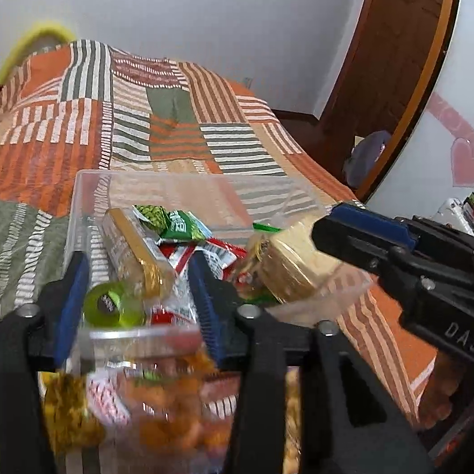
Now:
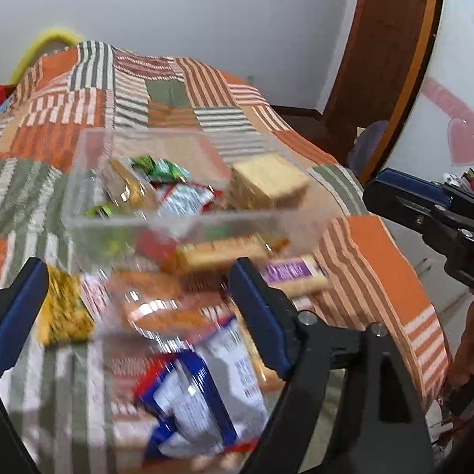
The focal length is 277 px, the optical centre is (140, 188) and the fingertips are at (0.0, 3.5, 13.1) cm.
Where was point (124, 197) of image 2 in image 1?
[137, 286]
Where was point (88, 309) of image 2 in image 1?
[97, 416]
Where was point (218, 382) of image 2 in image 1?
out of view
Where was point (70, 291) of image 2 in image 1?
[76, 400]
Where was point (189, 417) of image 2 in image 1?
out of view
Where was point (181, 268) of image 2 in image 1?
[205, 369]
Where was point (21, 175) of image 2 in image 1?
[3, 222]
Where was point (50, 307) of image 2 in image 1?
[54, 420]
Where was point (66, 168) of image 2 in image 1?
[57, 211]
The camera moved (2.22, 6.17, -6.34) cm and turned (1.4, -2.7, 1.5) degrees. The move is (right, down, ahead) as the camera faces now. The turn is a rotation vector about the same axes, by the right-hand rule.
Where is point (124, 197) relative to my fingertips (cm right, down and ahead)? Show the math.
In image 1: (137, 286)
Lens distortion: small
Without the rotation = (137, 286) rotated by (-1.4, 2.7, -1.5) degrees = (153, 294)
Disparity in y = 294 − 197 = 97 px
Pixels from centre = 294 − 188 = 106 px
Depth = (focal length × move down − pixels from centre × move ahead) ÷ disparity = (277 × 6.17 − 106 × (-6.34)) ÷ 97 = (1709.09 − (-672.04)) ÷ 97 = 2381.13 ÷ 97 = 24.5 cm
Right of the camera = (x − centre x) × depth ÷ focal length = (124 − 140) × 24.5 ÷ 277 = -1.4 cm
Down from the camera = (y − centre y) × depth ÷ focal length = (197 − 188) × 24.5 ÷ 277 = 0.8 cm
Offset = (right, down, depth) − fingertips = (-1.4, 0.8, 24.5) − (0.0, 3.5, 13.1) = (-1.4, -2.7, 11.4) cm
Is that point where the fingertips would close? no
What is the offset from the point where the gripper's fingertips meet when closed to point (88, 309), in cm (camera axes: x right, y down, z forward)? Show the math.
In image 1: (97, 416)
Lens distortion: too large to triangulate
Estimated depth ≈ 19.3 cm
Right of the camera ≈ -4.0 cm
Down from the camera ≈ 9.2 cm
Offset = (right, down, depth) − fingertips = (-4.0, 9.2, 19.3) − (0.0, 3.5, 13.1) = (-4.0, 5.7, 6.2) cm
Is that point where the fingertips would close? no
